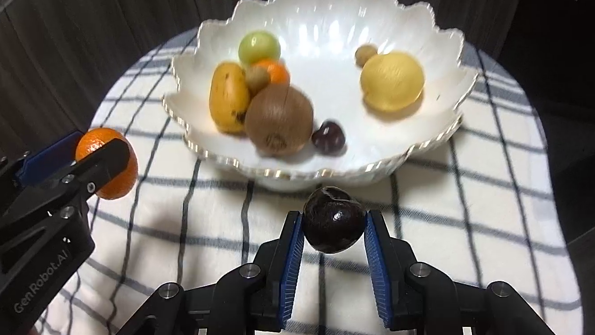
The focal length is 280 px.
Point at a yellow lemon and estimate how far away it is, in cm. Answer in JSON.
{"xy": [392, 79], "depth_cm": 22.3}
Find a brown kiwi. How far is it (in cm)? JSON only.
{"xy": [280, 115], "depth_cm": 20.3}
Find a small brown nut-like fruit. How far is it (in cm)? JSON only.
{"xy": [360, 55], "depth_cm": 29.2}
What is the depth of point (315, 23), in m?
0.326
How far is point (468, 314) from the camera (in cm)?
6.2
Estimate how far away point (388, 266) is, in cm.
8.0
